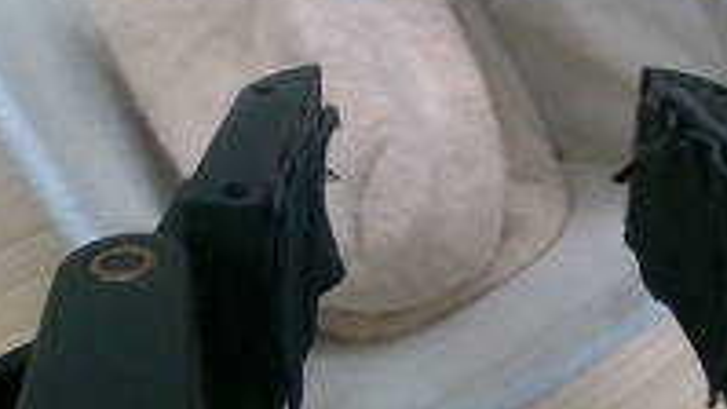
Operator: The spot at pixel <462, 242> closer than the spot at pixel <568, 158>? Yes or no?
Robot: yes
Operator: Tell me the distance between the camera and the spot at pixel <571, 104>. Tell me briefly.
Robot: Roughly 18.5 centimetres.
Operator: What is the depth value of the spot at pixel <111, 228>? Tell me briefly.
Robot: 9.5 centimetres, roughly.
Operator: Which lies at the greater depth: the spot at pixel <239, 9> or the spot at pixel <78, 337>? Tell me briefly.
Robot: The spot at pixel <239, 9> is farther.
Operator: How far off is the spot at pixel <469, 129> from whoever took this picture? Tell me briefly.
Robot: 15.7 centimetres or so.
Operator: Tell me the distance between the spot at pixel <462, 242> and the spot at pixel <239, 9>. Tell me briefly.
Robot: My estimate is 7.1 centimetres.
